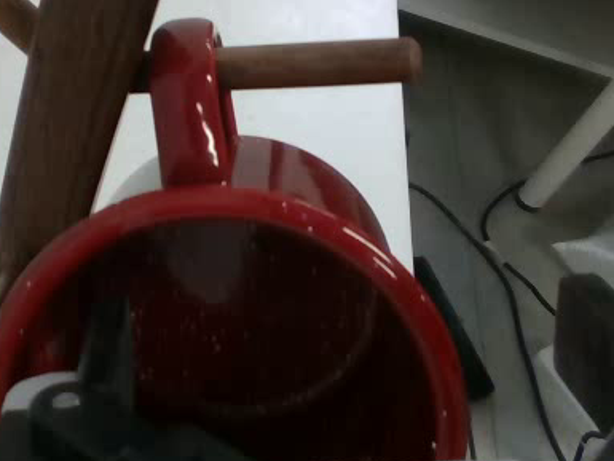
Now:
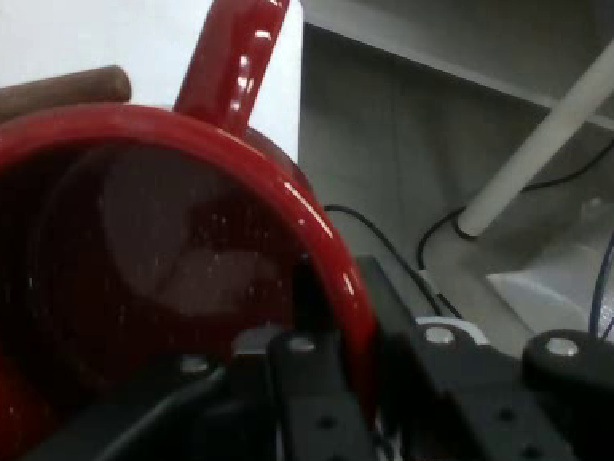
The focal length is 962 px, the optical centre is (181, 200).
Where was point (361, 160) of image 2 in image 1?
[420, 136]
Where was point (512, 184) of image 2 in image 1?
[574, 152]
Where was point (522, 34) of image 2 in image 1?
[577, 5]
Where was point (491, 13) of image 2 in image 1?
out of view
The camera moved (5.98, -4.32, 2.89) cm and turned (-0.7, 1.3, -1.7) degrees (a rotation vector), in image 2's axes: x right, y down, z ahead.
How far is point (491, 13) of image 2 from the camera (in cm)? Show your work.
In image 1: out of view, so can't triangulate
Estimated depth ≈ 134.1 cm
